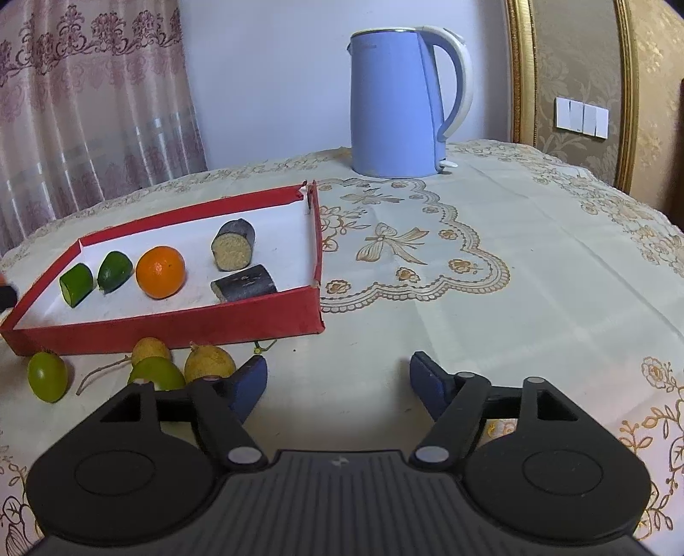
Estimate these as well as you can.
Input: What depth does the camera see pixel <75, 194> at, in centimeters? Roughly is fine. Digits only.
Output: 81
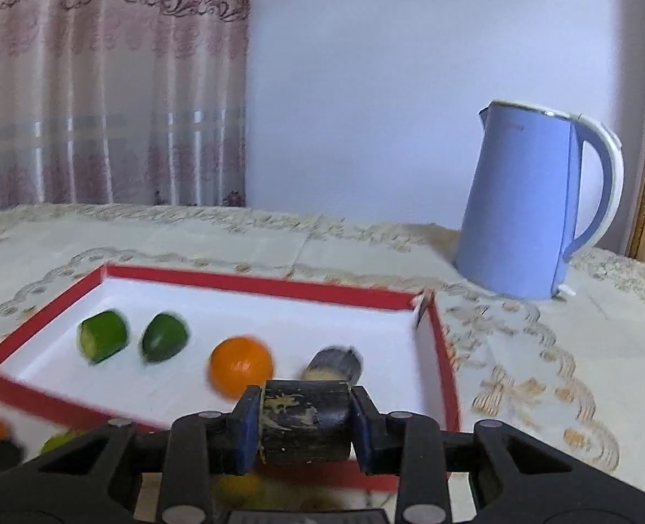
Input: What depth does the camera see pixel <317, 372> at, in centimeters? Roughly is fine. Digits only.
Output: 25
